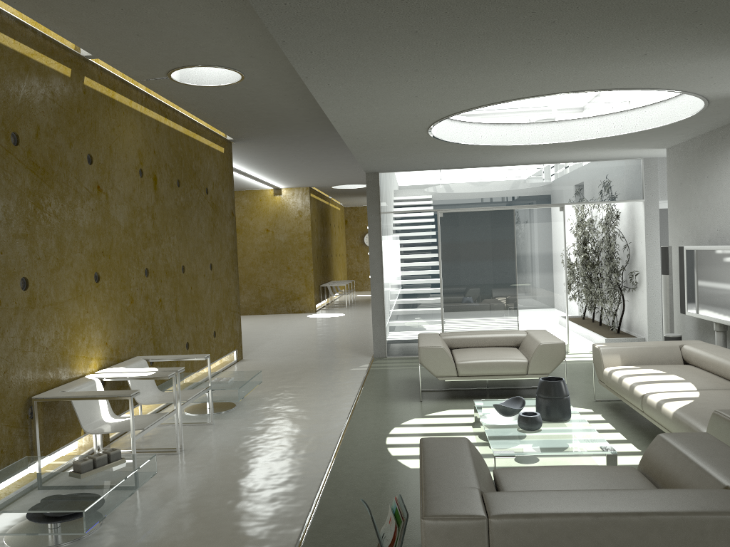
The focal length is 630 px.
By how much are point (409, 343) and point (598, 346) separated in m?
3.61

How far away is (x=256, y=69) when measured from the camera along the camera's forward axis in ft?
19.2

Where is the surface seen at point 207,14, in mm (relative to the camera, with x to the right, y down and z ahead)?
(-1117, -1841, 4491)

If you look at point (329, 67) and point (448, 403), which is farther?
point (448, 403)

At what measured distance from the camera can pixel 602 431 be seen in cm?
521

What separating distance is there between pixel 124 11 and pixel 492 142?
4127 mm

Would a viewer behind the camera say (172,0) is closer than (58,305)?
Yes

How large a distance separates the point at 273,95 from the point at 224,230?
2704 mm

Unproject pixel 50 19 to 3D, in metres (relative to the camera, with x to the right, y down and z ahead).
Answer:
(-2.21, -1.79, 4.45)

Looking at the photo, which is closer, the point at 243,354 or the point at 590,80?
the point at 590,80

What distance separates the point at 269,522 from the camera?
12.2 ft

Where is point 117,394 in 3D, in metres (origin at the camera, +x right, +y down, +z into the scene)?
(-1.70, 0.83, 4.33)

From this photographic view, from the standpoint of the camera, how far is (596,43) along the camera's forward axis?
11.9 feet

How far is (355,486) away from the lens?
423 centimetres

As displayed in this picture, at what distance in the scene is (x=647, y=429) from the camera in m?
5.22

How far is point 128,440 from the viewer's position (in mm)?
5554

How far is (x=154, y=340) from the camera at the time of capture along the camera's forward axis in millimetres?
6486

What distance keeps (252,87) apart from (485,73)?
10.2ft

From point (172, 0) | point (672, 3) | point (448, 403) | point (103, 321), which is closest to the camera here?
point (672, 3)

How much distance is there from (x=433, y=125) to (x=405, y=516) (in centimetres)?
373

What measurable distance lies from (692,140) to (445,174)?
125 inches

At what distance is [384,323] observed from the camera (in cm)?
924

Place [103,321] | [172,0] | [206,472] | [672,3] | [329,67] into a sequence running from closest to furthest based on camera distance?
[672,3], [329,67], [172,0], [206,472], [103,321]
